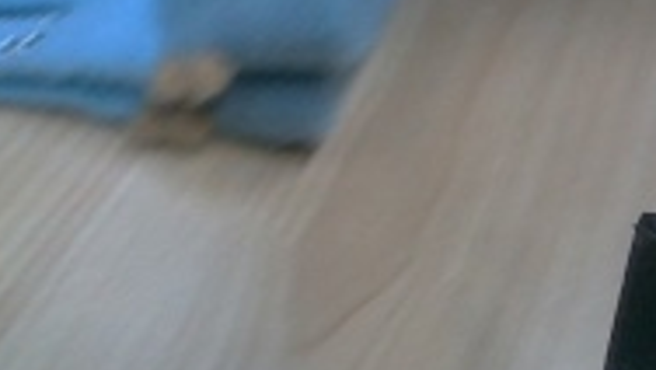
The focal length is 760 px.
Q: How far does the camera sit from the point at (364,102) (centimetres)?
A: It's 19.1 cm away.
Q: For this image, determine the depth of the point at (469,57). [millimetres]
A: Around 205 mm.
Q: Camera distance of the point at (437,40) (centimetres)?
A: About 20.8 cm.
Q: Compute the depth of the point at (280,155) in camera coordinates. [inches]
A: Estimated at 7.0 in.
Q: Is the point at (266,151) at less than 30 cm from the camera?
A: yes
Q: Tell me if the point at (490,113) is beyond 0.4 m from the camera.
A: no
